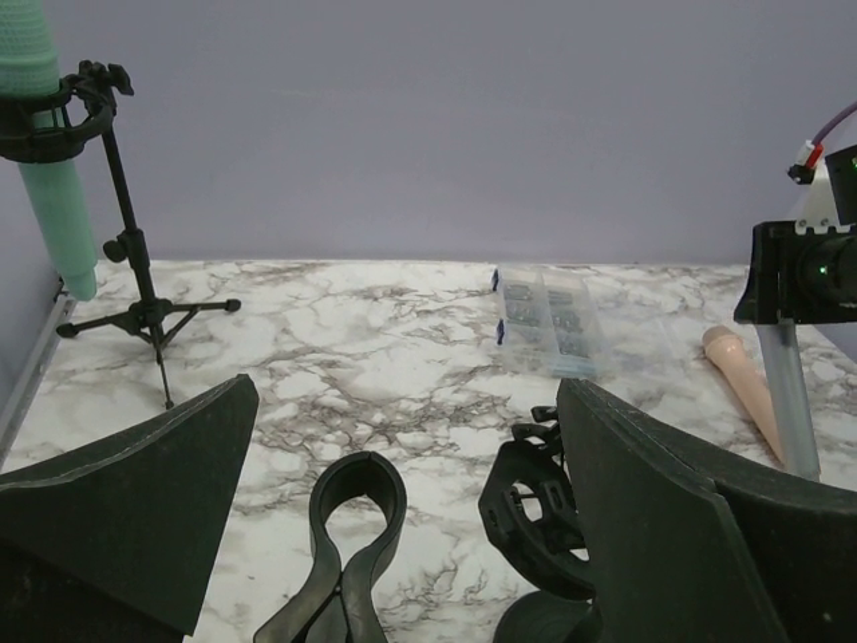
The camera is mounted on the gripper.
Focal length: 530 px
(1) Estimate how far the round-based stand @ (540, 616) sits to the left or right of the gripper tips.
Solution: 9.5cm right
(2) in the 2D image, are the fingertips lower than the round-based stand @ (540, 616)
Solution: no
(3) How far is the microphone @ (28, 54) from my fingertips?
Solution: 34.5cm
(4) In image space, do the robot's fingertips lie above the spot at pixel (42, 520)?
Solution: yes
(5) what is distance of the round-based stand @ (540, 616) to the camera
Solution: 42.8cm
